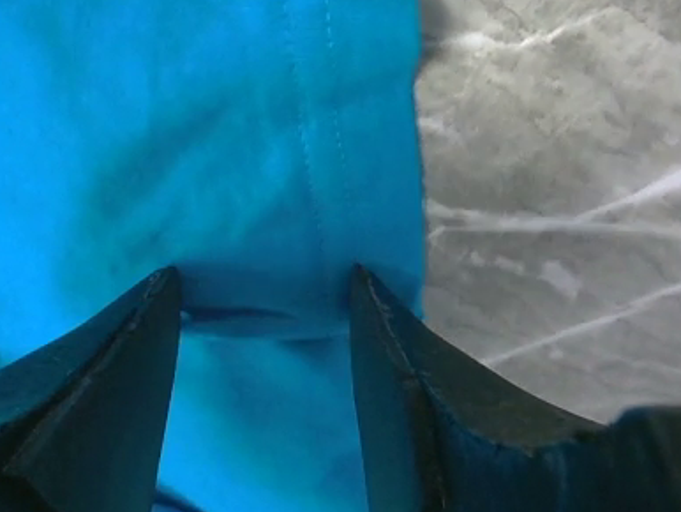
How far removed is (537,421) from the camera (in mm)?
74

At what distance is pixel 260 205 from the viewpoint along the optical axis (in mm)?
139

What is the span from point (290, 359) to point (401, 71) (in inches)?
2.96

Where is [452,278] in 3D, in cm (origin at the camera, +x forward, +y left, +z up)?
(14.5, -2.3, -0.4)

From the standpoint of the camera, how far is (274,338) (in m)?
0.16

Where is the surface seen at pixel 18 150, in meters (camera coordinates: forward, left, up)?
(0.151, 0.073, 0.024)

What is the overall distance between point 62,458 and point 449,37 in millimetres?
88

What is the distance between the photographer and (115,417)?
0.10m

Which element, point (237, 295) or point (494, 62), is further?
point (237, 295)

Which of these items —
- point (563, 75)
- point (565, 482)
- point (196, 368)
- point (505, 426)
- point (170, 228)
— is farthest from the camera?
point (196, 368)

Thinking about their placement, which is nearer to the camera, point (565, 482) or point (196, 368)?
point (565, 482)

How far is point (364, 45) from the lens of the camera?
119 mm

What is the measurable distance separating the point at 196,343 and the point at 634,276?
0.10 m

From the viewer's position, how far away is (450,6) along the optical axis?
11.5cm

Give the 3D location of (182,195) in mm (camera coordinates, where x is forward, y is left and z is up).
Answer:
(143, 33, 13)

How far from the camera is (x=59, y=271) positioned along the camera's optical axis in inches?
6.54

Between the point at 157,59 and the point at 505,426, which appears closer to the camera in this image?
the point at 505,426

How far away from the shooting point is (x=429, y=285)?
5.80 inches

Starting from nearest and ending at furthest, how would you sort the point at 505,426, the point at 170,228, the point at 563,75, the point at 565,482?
the point at 565,482 → the point at 505,426 → the point at 563,75 → the point at 170,228

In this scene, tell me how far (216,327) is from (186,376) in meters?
0.02

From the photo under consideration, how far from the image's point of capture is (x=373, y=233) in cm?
13.9

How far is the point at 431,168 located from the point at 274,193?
31 millimetres

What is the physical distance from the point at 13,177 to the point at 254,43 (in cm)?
7.3
